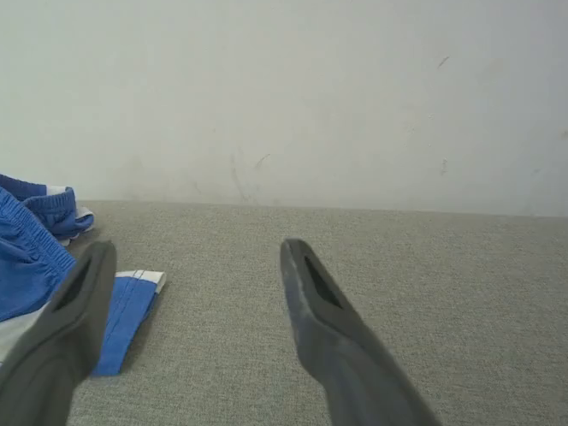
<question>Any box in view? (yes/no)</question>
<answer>no</answer>
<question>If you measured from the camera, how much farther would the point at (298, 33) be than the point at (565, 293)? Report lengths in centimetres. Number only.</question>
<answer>14.1</answer>
